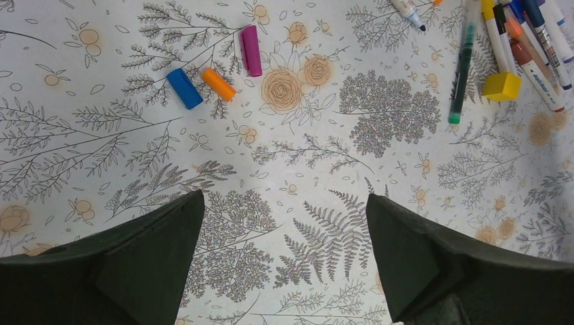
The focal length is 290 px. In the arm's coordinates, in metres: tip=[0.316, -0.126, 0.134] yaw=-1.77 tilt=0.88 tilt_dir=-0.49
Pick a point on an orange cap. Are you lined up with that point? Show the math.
Orange cap: at (218, 84)
Going straight down, the gripper lands at: (241, 180)
Offset right in the image ~ -0.021 m
Offset up in the image ~ 0.084 m
Image right, in the arm's axes = (cos(yaw), sin(yaw)) = (cos(-1.77), sin(-1.77)) = (-0.198, -0.980)
Image up, in the arm's axes = (-sin(yaw), cos(yaw)) = (0.980, -0.198)
Move = offset right * image right + offset up * image up = -0.021 * (-0.198, -0.980) + 0.084 * (0.980, -0.198) = (0.086, 0.004) m
Goal = tip + move = (0.316, -0.126) + (0.086, 0.004) = (0.402, -0.122) m
Length of the move = sqrt(0.086**2 + 0.004**2) = 0.086 m
Lined up (within 0.02 m)? 0.086 >= 0.02, so no
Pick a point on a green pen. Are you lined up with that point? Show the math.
Green pen: at (461, 68)
Going straight down, the gripper lands at: (241, 180)
Offset right in the image ~ 0.251 m
Offset up in the image ~ 0.124 m
Image right, in the arm's axes = (cos(yaw), sin(yaw)) = (cos(-1.77), sin(-1.77)) = (-0.198, -0.980)
Image up, in the arm's axes = (-sin(yaw), cos(yaw)) = (0.980, -0.198)
Move = offset right * image right + offset up * image up = 0.251 * (-0.198, -0.980) + 0.124 * (0.980, -0.198) = (0.072, -0.271) m
Goal = tip + move = (0.316, -0.126) + (0.072, -0.271) = (0.388, -0.397) m
Length of the move = sqrt(0.072**2 + (-0.271)**2) = 0.280 m
Lined up (within 0.02 m)? 0.280 >= 0.02, so no
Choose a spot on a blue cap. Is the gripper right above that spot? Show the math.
Blue cap: at (184, 88)
Going straight down, the gripper lands at: (241, 180)
Offset right in the image ~ -0.048 m
Offset up in the image ~ 0.077 m
Image right, in the arm's axes = (cos(yaw), sin(yaw)) = (cos(-1.77), sin(-1.77)) = (-0.198, -0.980)
Image up, in the arm's axes = (-sin(yaw), cos(yaw)) = (0.980, -0.198)
Move = offset right * image right + offset up * image up = -0.048 * (-0.198, -0.980) + 0.077 * (0.980, -0.198) = (0.085, 0.032) m
Goal = tip + move = (0.316, -0.126) + (0.085, 0.032) = (0.401, -0.094) m
Length of the move = sqrt(0.085**2 + 0.032**2) = 0.091 m
Lined up (within 0.02 m)? 0.091 >= 0.02, so no
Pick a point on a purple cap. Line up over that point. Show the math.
Purple cap: at (251, 50)
Going straight down, the gripper lands at: (241, 180)
Offset right in the image ~ 0.006 m
Offset up in the image ~ 0.113 m
Image right, in the arm's axes = (cos(yaw), sin(yaw)) = (cos(-1.77), sin(-1.77)) = (-0.198, -0.980)
Image up, in the arm's axes = (-sin(yaw), cos(yaw)) = (0.980, -0.198)
Move = offset right * image right + offset up * image up = 0.006 * (-0.198, -0.980) + 0.113 * (0.980, -0.198) = (0.110, -0.028) m
Goal = tip + move = (0.316, -0.126) + (0.110, -0.028) = (0.426, -0.154) m
Length of the move = sqrt(0.110**2 + (-0.028)**2) = 0.114 m
Lined up before moving (within 0.02 m)? 0.114 >= 0.02, so no
